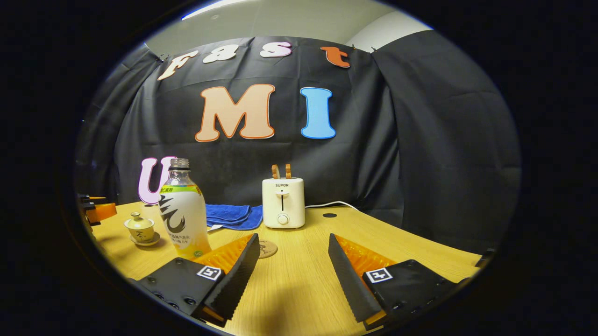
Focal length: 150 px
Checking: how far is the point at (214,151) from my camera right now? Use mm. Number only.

640

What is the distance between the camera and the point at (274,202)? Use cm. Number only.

43.3

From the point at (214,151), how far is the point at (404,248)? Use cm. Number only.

82.6

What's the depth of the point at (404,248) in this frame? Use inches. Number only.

9.3

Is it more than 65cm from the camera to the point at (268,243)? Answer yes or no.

No

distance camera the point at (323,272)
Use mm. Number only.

208

